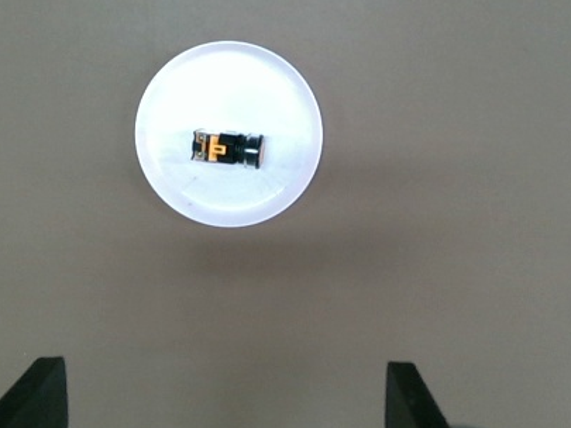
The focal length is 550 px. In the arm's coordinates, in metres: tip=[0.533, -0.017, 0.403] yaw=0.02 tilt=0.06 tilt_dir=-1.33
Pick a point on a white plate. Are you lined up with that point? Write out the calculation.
White plate: pixel (224, 86)
Where the gripper would land: (247, 168)
Gap right in the image ~ -0.020 m
Gap up in the image ~ 0.082 m
Image right, in the arm's axes = (cos(yaw), sin(yaw)) = (cos(0.02), sin(0.02)) = (1.000, 0.020)
Image up, in the arm's axes = (-sin(yaw), cos(yaw)) = (-0.020, 1.000)
Move = gap right * image right + gap up * image up = -0.020 * (1.000, 0.020) + 0.082 * (-0.020, 1.000) = (-0.022, 0.082) m
New position = tip + move = (0.533, -0.017) + (-0.022, 0.082) = (0.511, 0.065) m
Distance to move = sqrt((-0.022)**2 + 0.082**2) = 0.085 m
Lined up (within 0.02 m)? 0.085 >= 0.02, so no
